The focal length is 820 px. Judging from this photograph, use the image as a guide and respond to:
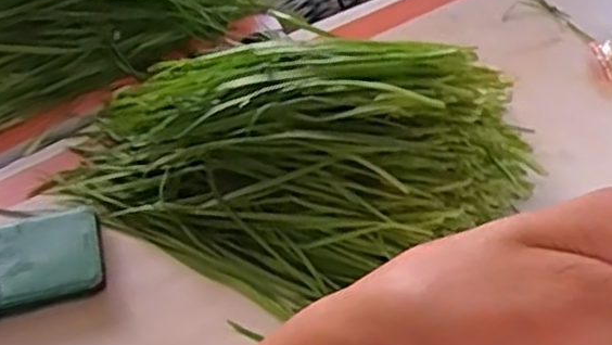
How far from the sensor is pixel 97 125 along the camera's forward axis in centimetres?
65.2

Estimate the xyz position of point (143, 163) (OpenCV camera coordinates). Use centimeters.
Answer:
(-11.7, -0.7, 58.6)

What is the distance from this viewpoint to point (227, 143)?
0.54 meters

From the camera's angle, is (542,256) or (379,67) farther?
(379,67)

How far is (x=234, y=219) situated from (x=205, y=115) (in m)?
0.07

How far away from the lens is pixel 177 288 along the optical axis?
0.54m

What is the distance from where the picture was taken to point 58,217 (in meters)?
0.57

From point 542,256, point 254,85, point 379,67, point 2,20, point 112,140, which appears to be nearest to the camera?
point 542,256

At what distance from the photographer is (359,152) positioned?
1.625ft

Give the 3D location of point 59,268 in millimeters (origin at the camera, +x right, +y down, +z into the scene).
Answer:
(-160, 62, 528)

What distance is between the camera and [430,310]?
21.9cm

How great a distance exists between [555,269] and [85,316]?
1.282 feet

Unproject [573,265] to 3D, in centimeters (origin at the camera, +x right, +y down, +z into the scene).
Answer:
(6.6, 2.3, 20.5)

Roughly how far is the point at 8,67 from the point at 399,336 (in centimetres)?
55.3

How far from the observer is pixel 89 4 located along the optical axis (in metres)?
0.72

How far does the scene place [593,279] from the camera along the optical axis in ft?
0.66

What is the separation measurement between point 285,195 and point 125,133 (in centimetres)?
16.5

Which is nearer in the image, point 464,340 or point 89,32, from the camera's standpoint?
point 464,340

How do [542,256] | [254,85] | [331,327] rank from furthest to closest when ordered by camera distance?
[254,85] > [331,327] > [542,256]

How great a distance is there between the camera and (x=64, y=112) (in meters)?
0.68

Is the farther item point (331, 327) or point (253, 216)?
point (253, 216)

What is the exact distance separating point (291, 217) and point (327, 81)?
0.293 ft

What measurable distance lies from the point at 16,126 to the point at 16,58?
0.07 m
